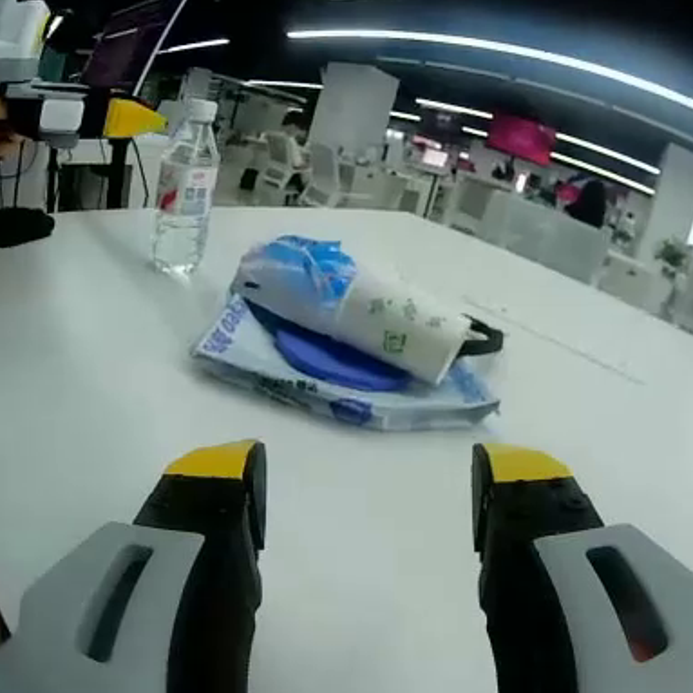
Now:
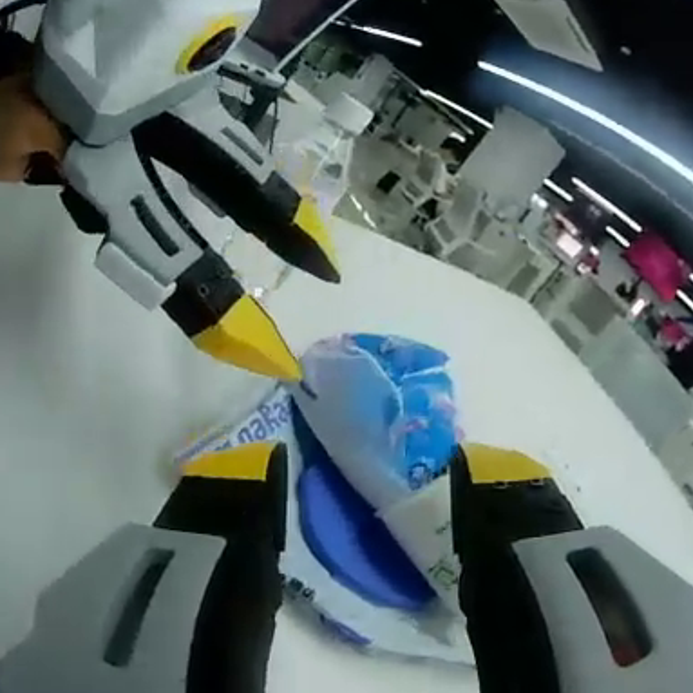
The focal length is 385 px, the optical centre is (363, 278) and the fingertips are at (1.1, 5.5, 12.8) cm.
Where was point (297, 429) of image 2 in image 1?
[256, 314]
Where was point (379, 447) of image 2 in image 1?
[314, 294]
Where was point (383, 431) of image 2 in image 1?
[310, 280]
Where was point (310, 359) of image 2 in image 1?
[243, 270]
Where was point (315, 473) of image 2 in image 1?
[283, 332]
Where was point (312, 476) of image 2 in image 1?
[281, 335]
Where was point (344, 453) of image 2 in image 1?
[294, 309]
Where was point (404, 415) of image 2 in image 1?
[318, 265]
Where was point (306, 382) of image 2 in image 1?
[248, 281]
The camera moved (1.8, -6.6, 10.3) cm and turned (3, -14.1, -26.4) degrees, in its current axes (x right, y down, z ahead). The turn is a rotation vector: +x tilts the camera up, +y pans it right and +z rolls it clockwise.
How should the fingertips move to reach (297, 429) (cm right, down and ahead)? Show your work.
In image 1: (256, 314)
Lens distortion: too large to triangulate
Estimated depth ≈ 20.7 cm
Right of the camera ≈ -3.8 cm
Down from the camera ≈ 8.7 cm
From the fingertips = (right, down, depth) - fingertips = (-3.8, 8.7, 20.7) - (1.1, 5.5, 12.8) = (-4.9, 3.2, 7.9) cm
Between the fingers? no
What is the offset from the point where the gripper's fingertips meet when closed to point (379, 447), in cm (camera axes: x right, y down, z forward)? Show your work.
In image 1: (314, 294)
Lens distortion: too large to triangulate
Estimated depth ≈ 18.7 cm
Right of the camera ≈ 0.8 cm
Down from the camera ≈ 8.9 cm
From the fingertips = (right, down, depth) - fingertips = (0.8, 8.9, 18.7) - (1.1, 5.5, 12.8) = (-0.3, 3.4, 5.9) cm
Between the fingers? no
